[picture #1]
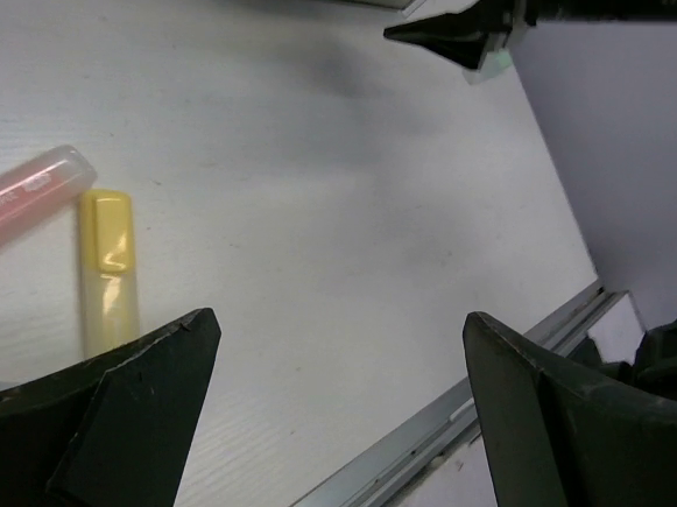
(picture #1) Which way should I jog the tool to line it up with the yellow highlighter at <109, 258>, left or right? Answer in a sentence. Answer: That's left.
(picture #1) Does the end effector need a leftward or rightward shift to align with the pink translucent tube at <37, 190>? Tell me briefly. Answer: Confirmed: left.
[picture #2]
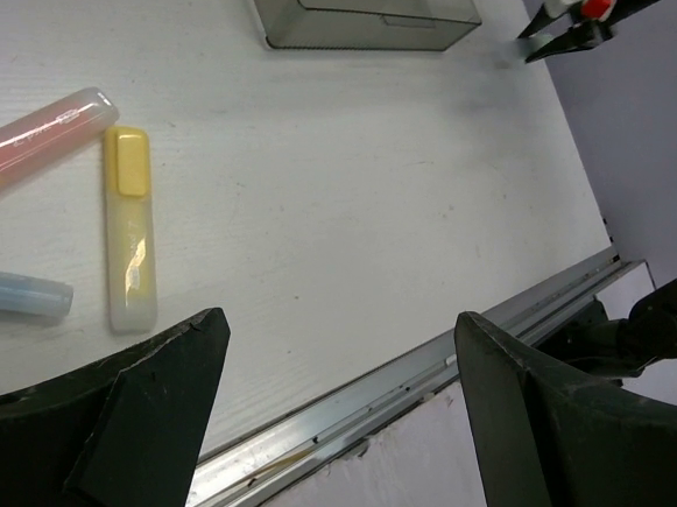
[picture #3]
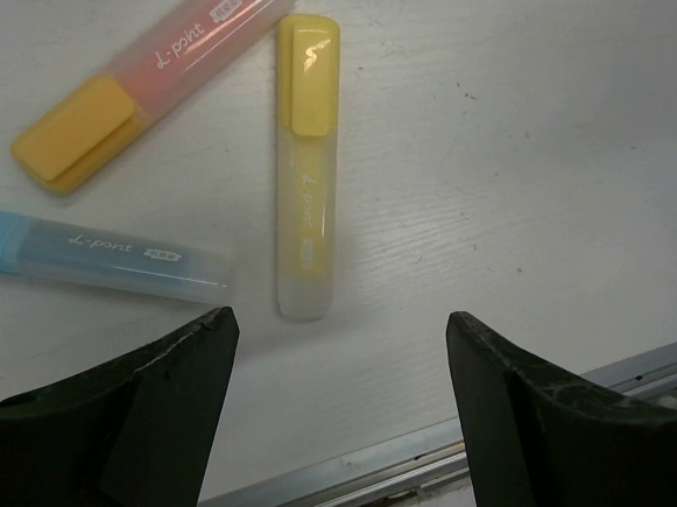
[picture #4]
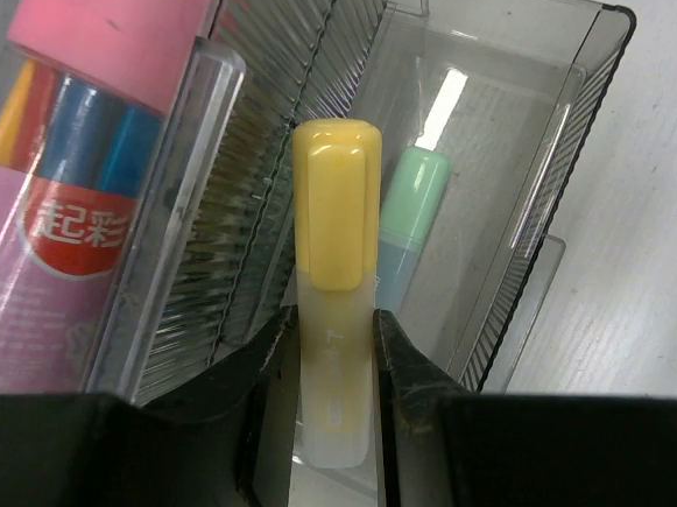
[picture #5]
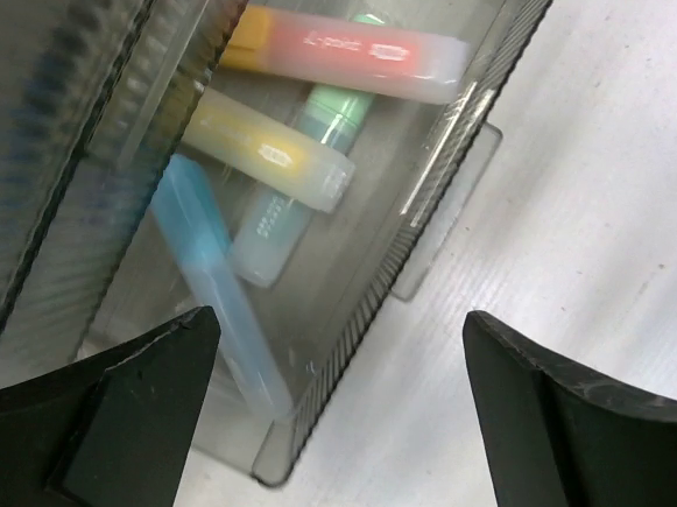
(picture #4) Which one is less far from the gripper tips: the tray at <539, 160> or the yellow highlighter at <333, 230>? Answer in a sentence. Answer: The yellow highlighter is nearest.
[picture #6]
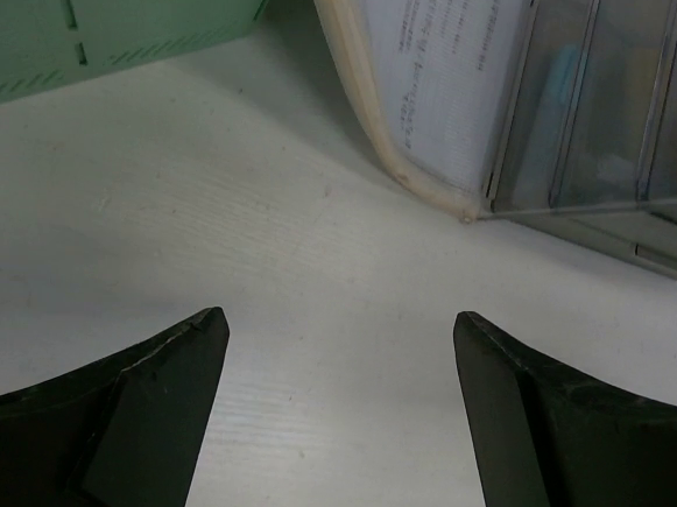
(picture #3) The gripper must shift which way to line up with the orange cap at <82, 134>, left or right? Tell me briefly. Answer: Looks like left.
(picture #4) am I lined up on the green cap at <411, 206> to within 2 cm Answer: Nope
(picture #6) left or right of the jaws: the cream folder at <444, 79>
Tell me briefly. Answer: Going by the photo, right.
